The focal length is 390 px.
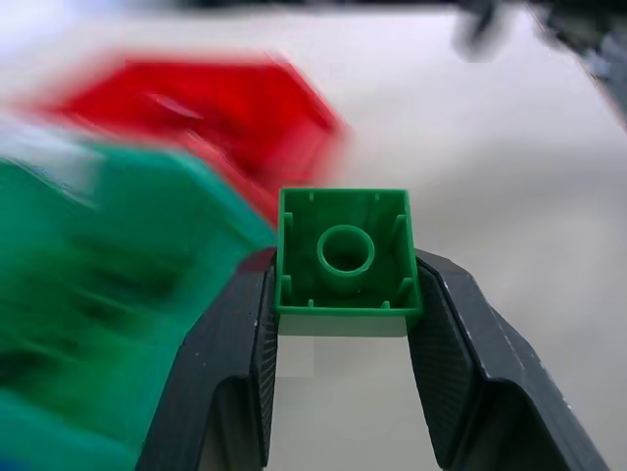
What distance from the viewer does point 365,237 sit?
92mm

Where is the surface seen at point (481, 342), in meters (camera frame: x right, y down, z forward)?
(0.027, 0.017, 0.062)

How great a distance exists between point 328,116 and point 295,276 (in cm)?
21.3

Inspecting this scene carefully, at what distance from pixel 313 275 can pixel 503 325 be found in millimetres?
45

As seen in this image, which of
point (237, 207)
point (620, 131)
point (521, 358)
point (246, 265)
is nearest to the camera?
point (521, 358)

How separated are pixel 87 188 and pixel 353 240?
179mm

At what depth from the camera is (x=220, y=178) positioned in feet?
0.60

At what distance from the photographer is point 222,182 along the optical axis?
0.597ft

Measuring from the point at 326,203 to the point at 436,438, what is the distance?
56 mm

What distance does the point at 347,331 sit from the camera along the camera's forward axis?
89 millimetres

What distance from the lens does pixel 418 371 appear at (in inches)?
3.20

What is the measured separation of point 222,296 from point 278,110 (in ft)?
0.79

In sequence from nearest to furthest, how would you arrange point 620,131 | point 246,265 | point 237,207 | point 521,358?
point 521,358, point 246,265, point 237,207, point 620,131

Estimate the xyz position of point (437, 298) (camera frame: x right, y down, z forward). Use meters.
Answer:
(0.024, 0.012, 0.073)

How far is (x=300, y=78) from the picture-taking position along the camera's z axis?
10.75 inches

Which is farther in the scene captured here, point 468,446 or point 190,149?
point 190,149

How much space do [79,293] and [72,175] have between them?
2.57 inches

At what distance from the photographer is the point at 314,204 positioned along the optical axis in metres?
0.10

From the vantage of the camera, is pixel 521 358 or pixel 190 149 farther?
pixel 190 149

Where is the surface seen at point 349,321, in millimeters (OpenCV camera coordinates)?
(8, 18, 82)

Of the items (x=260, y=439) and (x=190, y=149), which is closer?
(x=260, y=439)

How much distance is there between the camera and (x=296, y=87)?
0.27 metres

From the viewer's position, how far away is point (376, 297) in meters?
0.09
